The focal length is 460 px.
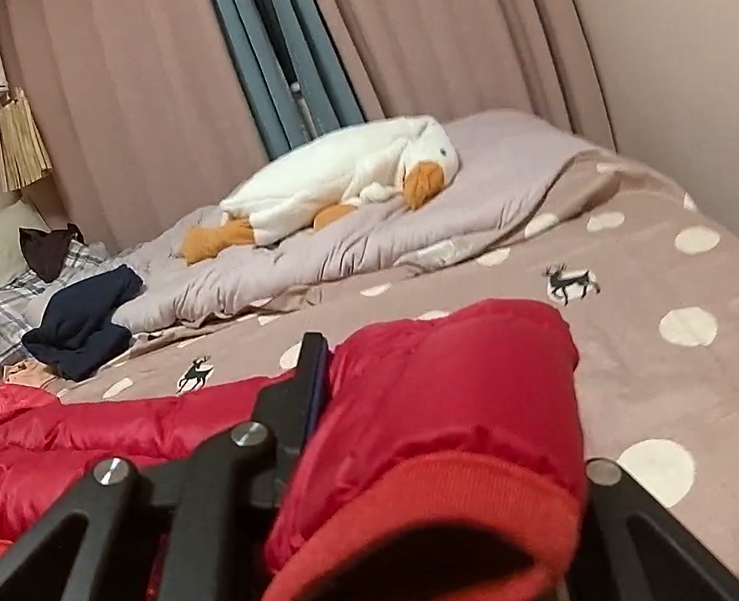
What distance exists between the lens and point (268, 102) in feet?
4.863

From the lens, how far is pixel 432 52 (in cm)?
136.9

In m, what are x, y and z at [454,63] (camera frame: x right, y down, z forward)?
(0.297, -0.803, 1.379)

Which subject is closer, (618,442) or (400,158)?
(618,442)

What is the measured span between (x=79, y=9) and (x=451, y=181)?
1.725m

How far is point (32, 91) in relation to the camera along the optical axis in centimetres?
147.1

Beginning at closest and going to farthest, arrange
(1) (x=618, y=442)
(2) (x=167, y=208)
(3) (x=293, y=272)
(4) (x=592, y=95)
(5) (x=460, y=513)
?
(5) (x=460, y=513) < (1) (x=618, y=442) < (3) (x=293, y=272) < (4) (x=592, y=95) < (2) (x=167, y=208)

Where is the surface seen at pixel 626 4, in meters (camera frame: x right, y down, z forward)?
(0.765, -0.824, 0.951)

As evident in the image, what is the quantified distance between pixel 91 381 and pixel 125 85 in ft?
4.219

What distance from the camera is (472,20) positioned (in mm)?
1301

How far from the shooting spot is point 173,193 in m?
1.682

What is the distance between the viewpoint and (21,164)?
149.1 centimetres

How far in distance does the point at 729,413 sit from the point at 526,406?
0.359m

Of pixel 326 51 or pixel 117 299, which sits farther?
pixel 326 51

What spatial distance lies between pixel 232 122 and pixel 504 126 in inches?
38.73

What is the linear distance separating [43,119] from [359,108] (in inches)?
56.98

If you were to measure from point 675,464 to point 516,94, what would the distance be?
4.712 feet

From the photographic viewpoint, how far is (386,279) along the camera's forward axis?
0.780 m

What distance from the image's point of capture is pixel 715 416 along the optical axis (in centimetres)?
29.2

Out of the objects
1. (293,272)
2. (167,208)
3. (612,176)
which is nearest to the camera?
(612,176)

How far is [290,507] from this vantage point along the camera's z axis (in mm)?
72

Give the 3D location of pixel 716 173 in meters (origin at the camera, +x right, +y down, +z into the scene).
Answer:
(0.915, -0.293, 0.896)

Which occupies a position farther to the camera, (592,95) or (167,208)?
(167,208)
